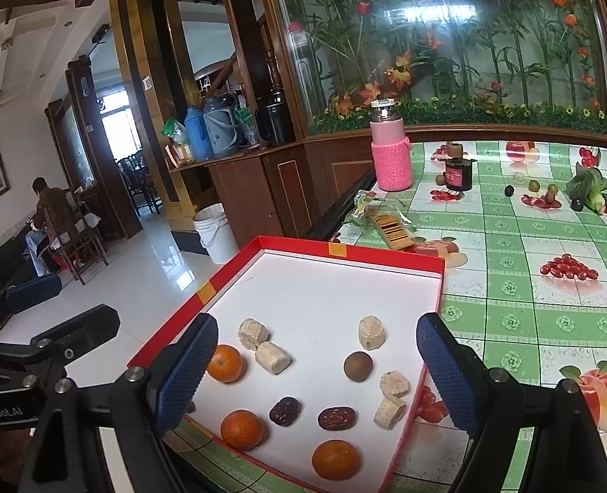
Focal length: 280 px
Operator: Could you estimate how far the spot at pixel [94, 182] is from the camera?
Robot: 2.888 meters.
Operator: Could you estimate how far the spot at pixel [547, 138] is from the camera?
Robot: 0.844 meters.
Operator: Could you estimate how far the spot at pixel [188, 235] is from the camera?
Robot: 2.167 meters.
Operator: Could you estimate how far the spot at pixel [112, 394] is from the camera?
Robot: 0.058 meters.
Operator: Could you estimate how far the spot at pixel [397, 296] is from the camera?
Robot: 0.293 meters.
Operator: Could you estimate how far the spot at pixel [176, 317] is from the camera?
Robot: 0.294 meters.
